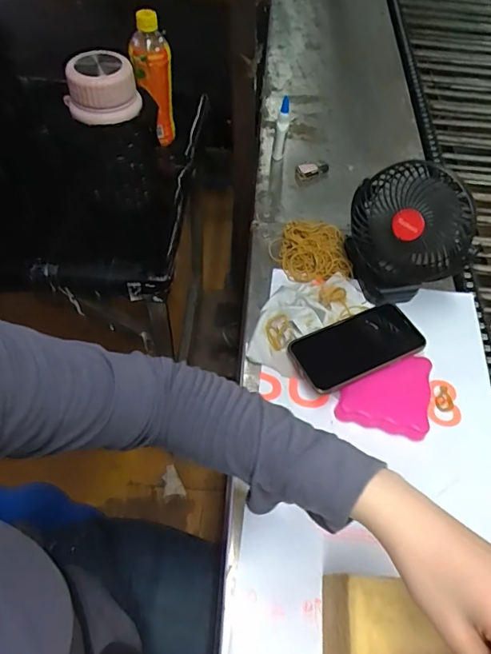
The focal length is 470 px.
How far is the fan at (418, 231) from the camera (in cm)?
62.0
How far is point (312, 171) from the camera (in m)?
0.81
